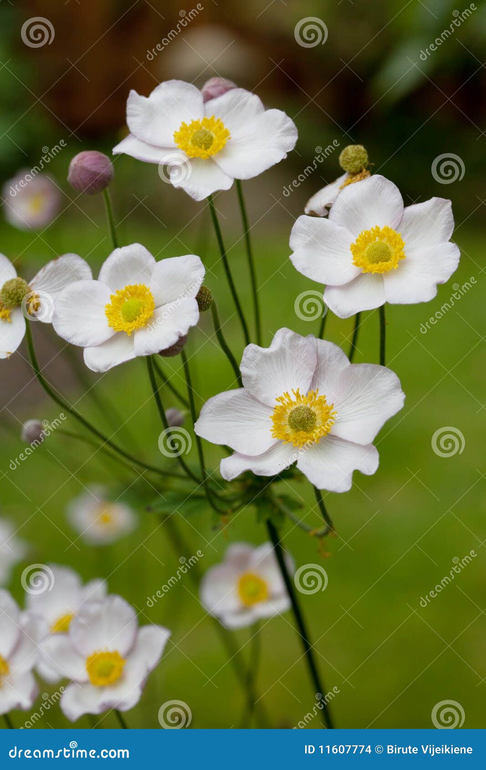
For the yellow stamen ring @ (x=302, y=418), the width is 2 centimeters.
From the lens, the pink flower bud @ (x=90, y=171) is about 39 centimeters away.
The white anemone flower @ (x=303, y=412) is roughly 6 centimeters across.
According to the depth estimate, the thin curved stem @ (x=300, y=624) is 39 centimeters from the camera.
